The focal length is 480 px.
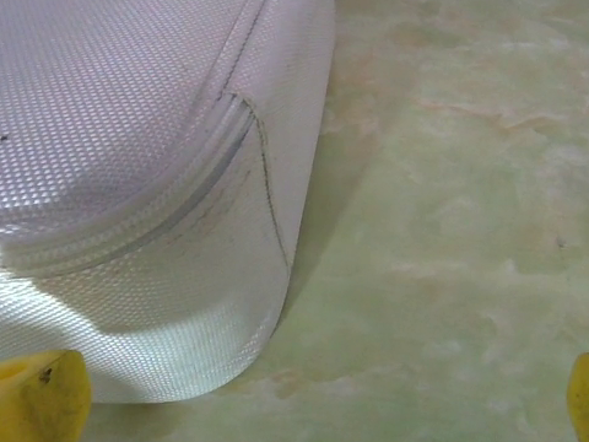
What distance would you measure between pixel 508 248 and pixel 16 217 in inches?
6.61

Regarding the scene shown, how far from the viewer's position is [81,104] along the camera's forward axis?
0.11m

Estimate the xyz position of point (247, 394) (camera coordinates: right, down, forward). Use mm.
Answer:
(-15, 57, 163)

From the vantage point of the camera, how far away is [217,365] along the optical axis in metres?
0.16

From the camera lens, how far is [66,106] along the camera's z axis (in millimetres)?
111

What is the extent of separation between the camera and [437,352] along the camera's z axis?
0.545ft

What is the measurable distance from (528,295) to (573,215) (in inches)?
1.86

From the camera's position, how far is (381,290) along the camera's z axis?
18.2cm

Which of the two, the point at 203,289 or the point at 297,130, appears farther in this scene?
the point at 297,130

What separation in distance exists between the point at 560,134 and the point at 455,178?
6.2 centimetres

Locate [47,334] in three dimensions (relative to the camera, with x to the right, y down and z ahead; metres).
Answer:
(-0.059, 0.027, 0.120)

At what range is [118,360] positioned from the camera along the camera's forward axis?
0.13 meters

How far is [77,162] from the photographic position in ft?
0.32

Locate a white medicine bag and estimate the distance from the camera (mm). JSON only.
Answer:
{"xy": [88, 122], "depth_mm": 107}

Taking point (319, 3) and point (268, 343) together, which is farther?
point (319, 3)

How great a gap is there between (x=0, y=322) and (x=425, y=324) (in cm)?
12.9

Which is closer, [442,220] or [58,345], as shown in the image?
[58,345]

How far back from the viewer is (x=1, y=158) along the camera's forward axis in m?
0.10
